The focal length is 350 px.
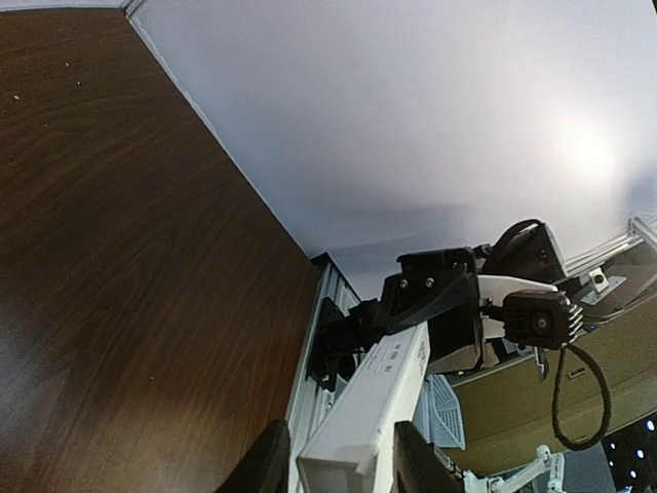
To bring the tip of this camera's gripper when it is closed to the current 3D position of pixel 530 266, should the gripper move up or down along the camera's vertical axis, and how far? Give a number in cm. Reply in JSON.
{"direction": "up", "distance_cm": 4.4}

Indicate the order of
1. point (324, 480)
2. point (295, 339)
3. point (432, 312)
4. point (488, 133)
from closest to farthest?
1. point (324, 480)
2. point (432, 312)
3. point (295, 339)
4. point (488, 133)

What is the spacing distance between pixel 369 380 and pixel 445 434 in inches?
42.57

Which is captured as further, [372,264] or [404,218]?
[372,264]

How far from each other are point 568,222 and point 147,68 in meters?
0.92

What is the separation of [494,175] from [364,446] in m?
0.66

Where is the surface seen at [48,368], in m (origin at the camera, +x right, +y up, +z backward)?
(-0.245, -0.094, -0.212)

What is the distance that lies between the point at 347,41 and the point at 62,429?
67.1 centimetres

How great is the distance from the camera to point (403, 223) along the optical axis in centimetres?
72.7

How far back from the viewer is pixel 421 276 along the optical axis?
252 millimetres

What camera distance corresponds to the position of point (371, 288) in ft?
2.75

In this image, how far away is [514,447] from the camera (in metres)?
2.26

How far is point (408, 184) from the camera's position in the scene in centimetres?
67.6

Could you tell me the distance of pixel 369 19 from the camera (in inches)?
20.05

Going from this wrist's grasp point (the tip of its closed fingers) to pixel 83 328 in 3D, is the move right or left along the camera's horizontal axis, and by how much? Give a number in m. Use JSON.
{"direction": "left", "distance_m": 0.239}

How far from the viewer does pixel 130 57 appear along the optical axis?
449 mm

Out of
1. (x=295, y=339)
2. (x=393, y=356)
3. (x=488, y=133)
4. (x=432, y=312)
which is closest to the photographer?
(x=393, y=356)

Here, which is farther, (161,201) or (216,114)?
(216,114)

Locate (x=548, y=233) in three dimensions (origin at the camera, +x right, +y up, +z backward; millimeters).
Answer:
(193, 21, -276)

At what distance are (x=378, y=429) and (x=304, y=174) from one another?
62.8 centimetres

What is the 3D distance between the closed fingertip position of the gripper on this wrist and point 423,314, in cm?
12.9

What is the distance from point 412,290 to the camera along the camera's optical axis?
0.809 feet

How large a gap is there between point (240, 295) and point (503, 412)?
2688 millimetres

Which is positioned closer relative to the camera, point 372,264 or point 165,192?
point 165,192

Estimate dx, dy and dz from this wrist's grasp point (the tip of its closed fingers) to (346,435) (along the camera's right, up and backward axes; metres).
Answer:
(0.002, -0.005, -0.009)

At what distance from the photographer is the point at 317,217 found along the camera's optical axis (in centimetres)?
74.0

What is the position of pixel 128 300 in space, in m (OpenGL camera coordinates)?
(-0.221, -0.046, -0.319)
